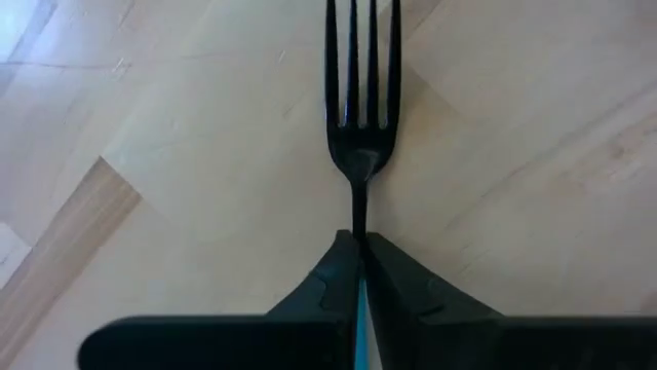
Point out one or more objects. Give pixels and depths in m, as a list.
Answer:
- teal fork (361, 151): 0.096 m

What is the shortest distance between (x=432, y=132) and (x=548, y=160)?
0.03 metres

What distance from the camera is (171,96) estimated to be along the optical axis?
10.5cm

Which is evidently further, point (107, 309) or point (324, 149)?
point (107, 309)

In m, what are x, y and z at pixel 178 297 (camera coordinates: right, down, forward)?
(-0.055, 0.039, 0.119)

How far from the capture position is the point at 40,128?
11.6 centimetres

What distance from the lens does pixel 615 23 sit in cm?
8.1

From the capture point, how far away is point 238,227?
0.358ft

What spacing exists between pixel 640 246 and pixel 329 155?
8.8 cm

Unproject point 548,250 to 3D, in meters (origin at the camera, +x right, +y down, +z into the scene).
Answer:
(0.061, 0.017, 0.093)

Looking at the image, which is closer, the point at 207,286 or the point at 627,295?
the point at 627,295

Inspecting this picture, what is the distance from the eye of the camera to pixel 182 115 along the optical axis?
106mm

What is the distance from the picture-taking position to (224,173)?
0.11 metres

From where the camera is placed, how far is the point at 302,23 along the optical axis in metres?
0.09

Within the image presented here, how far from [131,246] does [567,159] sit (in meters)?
0.14

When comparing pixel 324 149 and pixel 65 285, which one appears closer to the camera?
pixel 324 149

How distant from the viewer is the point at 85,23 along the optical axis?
0.348 ft
